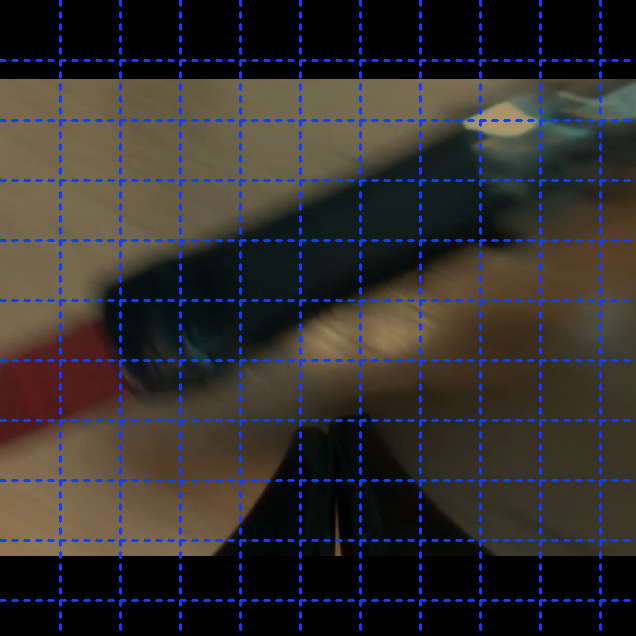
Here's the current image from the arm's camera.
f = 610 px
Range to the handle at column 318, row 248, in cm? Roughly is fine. 9 cm
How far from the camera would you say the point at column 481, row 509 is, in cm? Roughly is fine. 12 cm
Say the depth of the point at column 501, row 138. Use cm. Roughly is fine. 9 cm
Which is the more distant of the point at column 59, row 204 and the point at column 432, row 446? the point at column 59, row 204
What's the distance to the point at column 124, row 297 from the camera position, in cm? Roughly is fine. 10 cm
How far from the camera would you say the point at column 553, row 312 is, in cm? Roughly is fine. 11 cm
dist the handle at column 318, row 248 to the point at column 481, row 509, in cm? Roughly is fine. 6 cm
